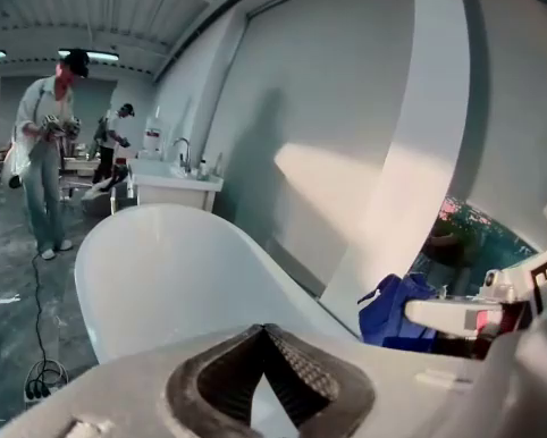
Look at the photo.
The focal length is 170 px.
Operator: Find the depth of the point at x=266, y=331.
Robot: 8.9 centimeters, roughly.
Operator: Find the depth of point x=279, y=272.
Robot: 70.5 centimeters, roughly.
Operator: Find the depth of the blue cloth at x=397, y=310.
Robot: 14.3 centimeters, roughly.
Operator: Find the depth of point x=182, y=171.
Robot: 123.4 centimeters, roughly.
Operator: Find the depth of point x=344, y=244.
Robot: 74.4 centimeters, roughly.
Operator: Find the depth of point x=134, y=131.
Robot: 280.5 centimeters, roughly.
